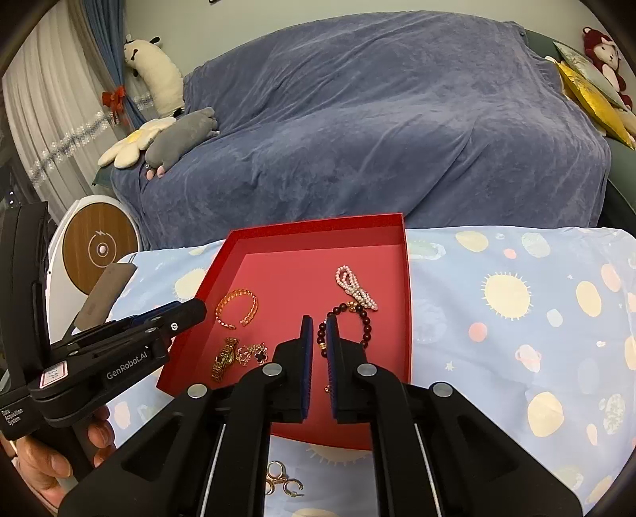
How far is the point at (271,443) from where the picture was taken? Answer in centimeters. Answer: 17.6
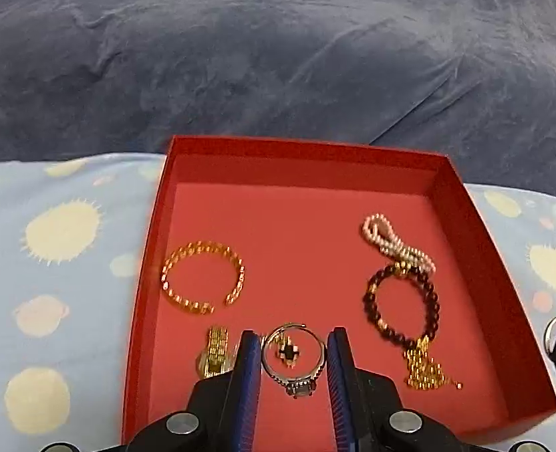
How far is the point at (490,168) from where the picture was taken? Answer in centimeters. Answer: 83.6
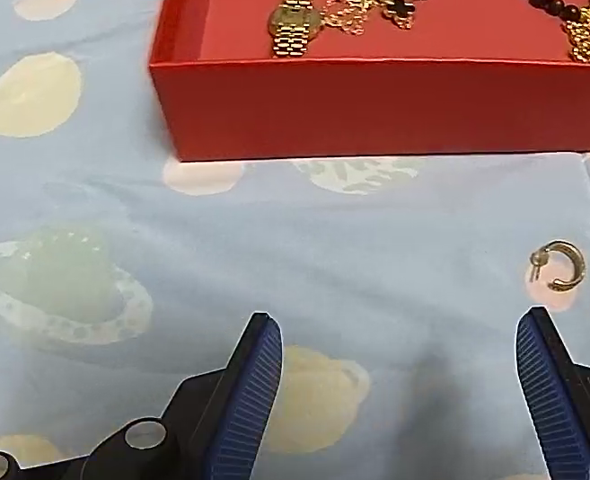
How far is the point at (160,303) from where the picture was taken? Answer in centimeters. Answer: 17.2
